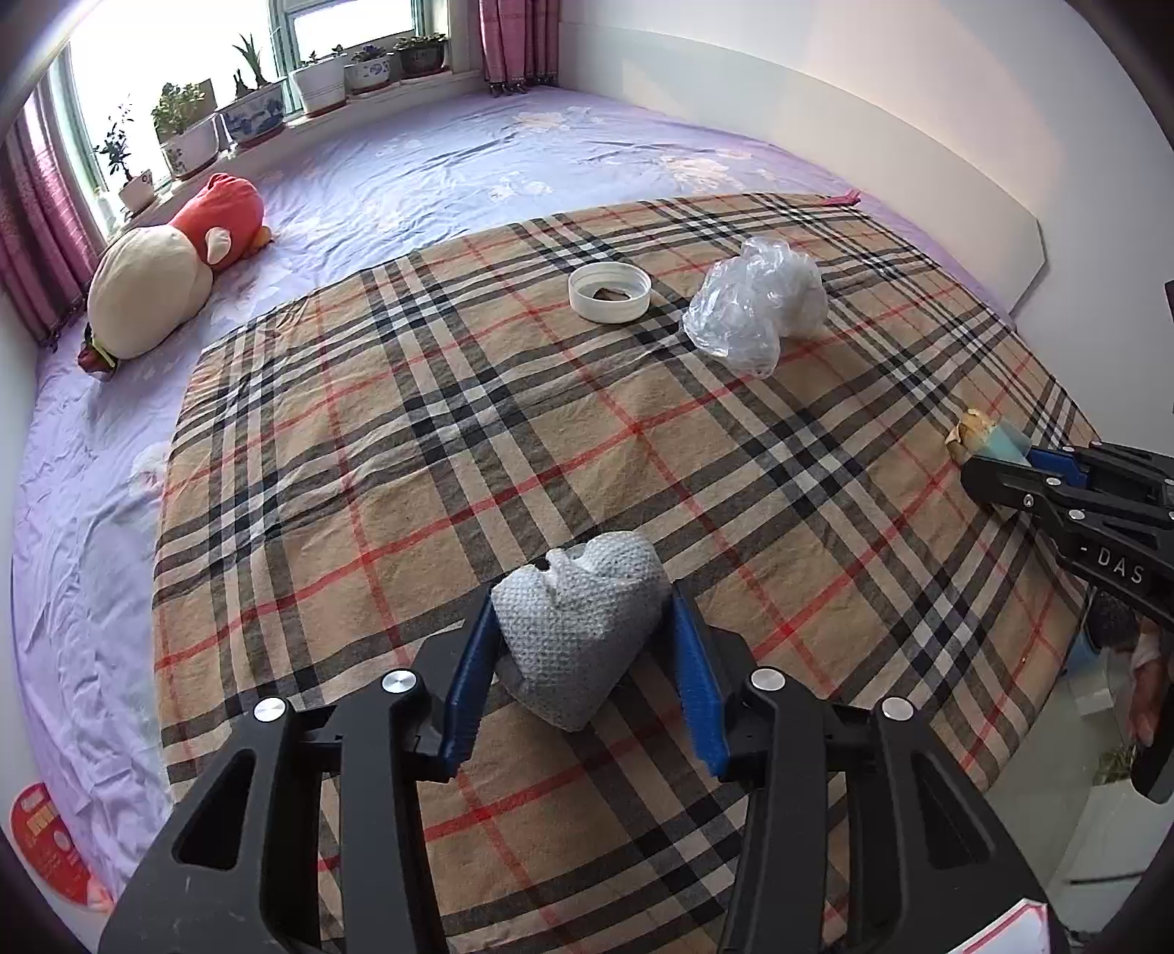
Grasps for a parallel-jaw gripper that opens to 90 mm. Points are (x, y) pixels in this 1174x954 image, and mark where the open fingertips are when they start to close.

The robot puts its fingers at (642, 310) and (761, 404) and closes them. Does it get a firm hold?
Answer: No

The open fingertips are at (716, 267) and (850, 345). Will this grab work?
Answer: Yes

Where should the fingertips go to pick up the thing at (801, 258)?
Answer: [[667, 291], [850, 338]]

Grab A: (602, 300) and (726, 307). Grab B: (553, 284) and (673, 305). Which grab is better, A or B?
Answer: B

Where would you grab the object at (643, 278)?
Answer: [[547, 295], [673, 299]]

